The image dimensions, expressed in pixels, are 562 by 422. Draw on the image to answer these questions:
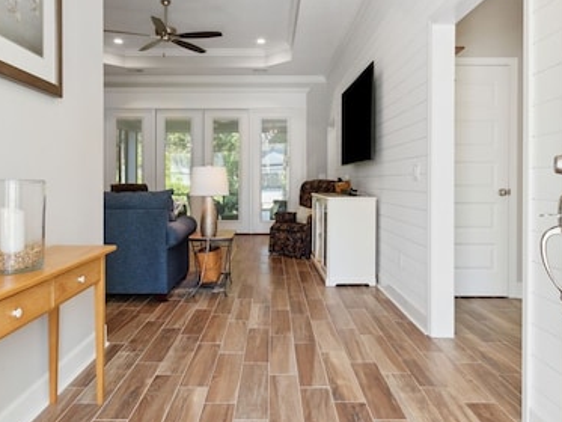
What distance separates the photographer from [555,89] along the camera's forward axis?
1600 millimetres

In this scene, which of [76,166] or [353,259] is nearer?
[76,166]

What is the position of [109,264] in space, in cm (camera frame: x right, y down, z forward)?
(-147, 45, 365)

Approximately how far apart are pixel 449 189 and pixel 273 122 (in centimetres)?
597

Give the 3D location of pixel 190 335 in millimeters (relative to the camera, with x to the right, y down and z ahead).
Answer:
(-613, 835, 2927)

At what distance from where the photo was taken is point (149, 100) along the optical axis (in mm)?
8250

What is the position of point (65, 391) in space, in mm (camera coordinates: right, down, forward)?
(-1080, 896, 2182)

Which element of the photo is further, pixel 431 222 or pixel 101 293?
pixel 431 222

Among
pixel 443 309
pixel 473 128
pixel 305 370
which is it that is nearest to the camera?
pixel 305 370

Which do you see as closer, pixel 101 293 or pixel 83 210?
pixel 101 293

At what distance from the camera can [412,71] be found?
3.12 m

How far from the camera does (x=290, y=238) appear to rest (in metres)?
5.95

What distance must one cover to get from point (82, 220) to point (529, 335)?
7.56ft

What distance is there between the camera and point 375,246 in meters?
4.29

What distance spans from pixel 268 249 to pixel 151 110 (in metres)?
3.96

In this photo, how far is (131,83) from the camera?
8.05 meters

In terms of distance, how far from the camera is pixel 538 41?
5.57 feet

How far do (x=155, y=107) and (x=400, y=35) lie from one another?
6.02 metres

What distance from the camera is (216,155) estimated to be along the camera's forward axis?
8.40m

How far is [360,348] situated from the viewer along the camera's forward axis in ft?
8.89

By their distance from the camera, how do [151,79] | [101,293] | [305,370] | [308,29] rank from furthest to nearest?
[151,79]
[308,29]
[305,370]
[101,293]

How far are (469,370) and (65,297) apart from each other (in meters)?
2.09

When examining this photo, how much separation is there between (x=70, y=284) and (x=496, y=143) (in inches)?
139
